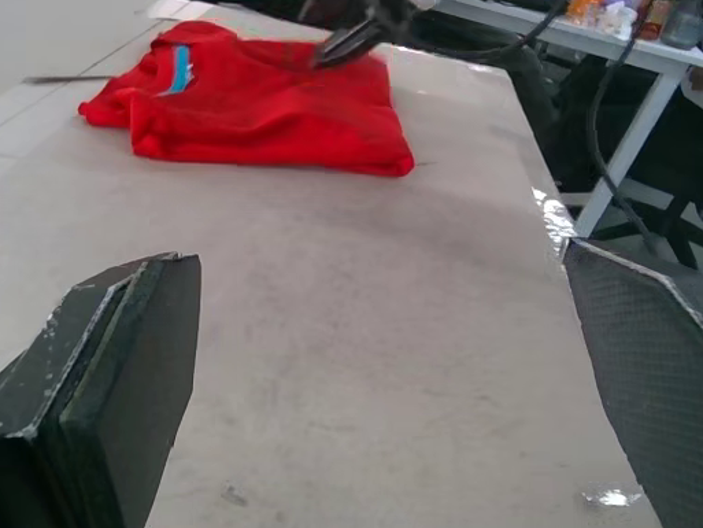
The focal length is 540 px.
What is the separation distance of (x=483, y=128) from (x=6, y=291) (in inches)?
15.85

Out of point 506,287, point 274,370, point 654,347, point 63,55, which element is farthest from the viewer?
point 63,55

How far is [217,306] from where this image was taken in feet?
0.81

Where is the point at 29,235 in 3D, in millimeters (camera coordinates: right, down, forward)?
(-157, -14, 254)

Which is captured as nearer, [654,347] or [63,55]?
[654,347]

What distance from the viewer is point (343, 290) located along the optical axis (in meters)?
0.27

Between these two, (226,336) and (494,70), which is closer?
(226,336)

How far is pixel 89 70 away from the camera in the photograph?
43.3 cm

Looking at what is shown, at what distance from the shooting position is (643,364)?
0.08 m

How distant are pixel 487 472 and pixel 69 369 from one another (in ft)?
0.59

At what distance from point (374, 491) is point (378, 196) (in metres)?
0.21

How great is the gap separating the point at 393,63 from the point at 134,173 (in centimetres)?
36.8

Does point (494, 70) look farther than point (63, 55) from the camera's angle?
Yes

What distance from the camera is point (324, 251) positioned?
0.30m

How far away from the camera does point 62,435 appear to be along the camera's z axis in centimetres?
5.5

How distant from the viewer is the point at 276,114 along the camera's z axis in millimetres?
355

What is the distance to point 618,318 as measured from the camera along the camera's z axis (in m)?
0.08

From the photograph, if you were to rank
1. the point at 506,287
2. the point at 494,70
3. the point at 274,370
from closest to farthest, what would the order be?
1. the point at 274,370
2. the point at 506,287
3. the point at 494,70

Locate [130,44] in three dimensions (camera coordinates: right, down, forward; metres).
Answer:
(-0.212, -0.211, 0.497)

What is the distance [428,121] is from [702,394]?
439 mm

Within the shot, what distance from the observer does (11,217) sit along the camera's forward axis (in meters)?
0.26

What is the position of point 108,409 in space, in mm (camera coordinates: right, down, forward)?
(-27, 16, 60)
